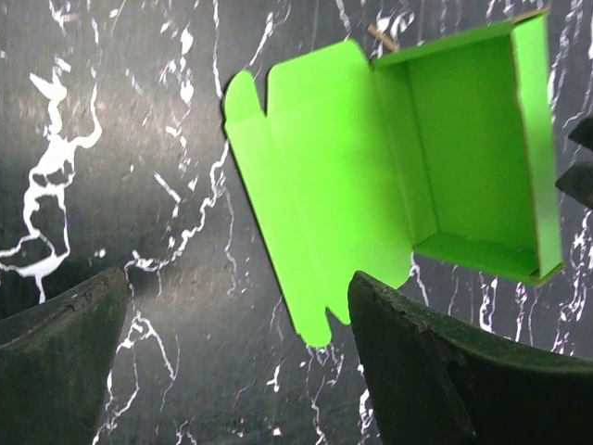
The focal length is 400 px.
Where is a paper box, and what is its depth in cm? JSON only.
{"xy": [395, 153], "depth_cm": 24.8}
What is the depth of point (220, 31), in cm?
18.6
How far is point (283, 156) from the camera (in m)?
0.211
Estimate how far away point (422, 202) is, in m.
0.265
